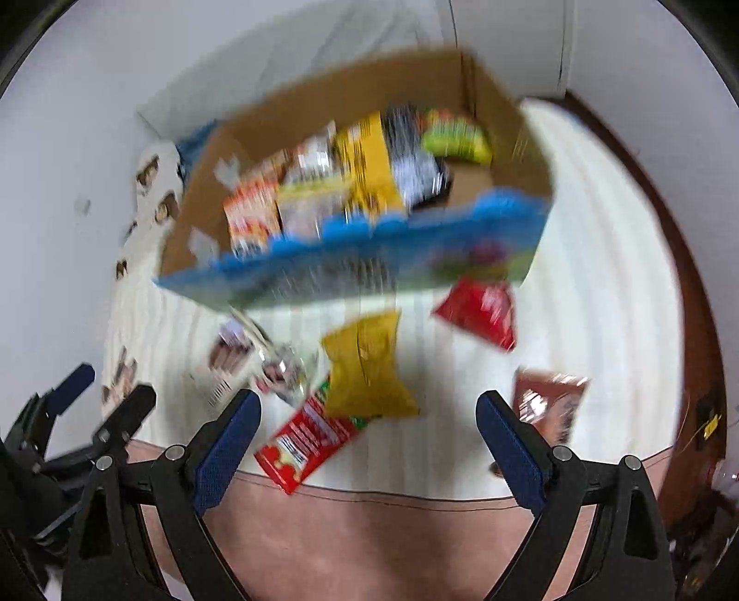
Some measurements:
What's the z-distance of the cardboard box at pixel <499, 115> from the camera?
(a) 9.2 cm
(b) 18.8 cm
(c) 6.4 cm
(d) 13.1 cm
(b)
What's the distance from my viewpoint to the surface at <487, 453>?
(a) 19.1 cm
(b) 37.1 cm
(a)
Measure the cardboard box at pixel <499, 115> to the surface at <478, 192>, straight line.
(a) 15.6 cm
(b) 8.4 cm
(b)
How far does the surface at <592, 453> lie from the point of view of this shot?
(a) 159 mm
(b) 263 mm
(a)
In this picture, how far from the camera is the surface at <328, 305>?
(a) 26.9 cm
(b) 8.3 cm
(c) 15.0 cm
(a)
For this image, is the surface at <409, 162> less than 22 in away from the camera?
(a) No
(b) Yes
(b)
